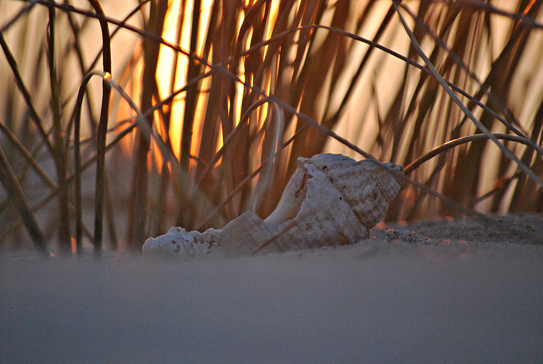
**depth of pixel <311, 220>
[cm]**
15.6 cm

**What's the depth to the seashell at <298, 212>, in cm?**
15.8 cm

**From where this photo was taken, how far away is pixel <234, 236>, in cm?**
15.2 cm

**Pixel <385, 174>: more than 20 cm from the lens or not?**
no

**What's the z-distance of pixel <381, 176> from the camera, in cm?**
17.2 cm

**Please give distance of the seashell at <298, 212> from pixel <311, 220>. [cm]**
0.6 cm

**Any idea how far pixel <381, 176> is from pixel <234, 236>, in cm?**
6.3 cm

